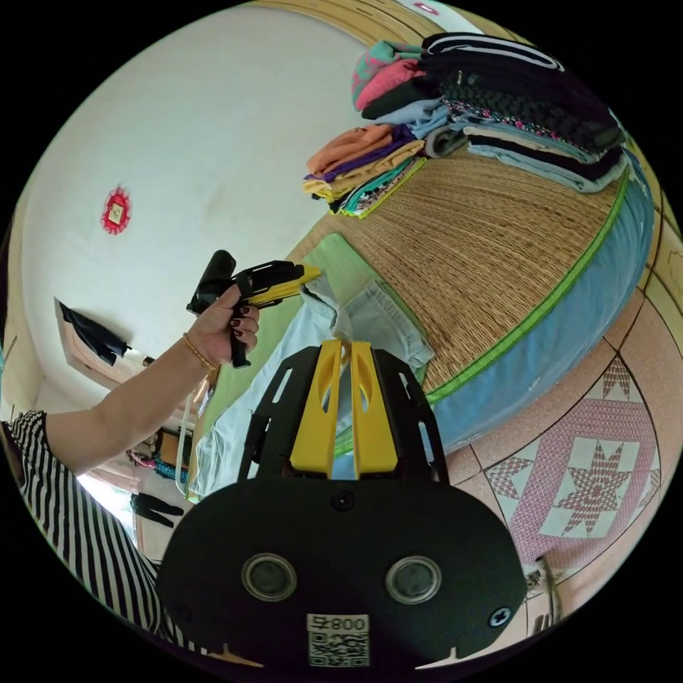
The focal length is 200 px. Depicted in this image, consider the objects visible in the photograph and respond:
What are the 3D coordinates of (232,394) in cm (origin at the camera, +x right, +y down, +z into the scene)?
(-52.5, 22.0, 83.7)

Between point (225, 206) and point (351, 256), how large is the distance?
86.2 centimetres

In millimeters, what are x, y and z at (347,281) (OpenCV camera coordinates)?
(8, -175, 515)

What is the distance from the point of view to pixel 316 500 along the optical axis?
1.74 inches

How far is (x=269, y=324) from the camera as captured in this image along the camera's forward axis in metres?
0.803

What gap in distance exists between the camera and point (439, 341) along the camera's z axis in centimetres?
26.6

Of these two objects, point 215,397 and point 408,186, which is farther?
point 215,397

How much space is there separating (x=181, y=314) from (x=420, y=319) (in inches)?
61.89

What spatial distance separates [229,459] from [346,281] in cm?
66.6

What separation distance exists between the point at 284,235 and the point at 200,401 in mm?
1322

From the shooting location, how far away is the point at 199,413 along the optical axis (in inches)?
47.91

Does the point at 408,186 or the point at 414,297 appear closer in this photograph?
the point at 414,297

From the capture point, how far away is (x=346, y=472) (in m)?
0.312

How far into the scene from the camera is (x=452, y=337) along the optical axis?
253mm

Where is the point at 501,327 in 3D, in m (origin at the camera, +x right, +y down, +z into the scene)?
(0.197, -0.025, 0.205)

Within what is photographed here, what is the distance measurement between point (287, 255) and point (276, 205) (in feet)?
1.026

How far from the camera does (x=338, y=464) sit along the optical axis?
315 mm

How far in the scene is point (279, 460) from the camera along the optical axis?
0.192 feet

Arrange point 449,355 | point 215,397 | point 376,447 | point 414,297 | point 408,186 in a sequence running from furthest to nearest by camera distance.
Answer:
point 215,397 → point 408,186 → point 414,297 → point 449,355 → point 376,447

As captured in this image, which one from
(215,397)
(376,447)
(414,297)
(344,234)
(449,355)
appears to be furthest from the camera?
(215,397)

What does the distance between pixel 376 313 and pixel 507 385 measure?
256 millimetres

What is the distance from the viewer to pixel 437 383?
0.791 feet

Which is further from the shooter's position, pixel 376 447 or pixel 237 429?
pixel 237 429
